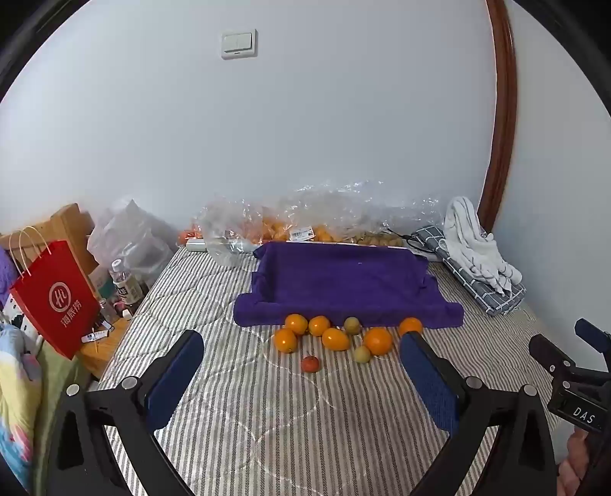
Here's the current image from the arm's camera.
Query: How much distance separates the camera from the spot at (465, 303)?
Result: 41.2 centimetres.
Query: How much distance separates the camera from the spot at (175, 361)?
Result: 7.3 centimetres.
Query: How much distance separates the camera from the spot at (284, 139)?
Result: 55.5 centimetres.
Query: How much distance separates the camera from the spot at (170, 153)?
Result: 54.2 centimetres.
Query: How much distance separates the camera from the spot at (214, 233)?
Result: 53.5 centimetres.
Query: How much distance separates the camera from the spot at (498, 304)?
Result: 36.4 centimetres.
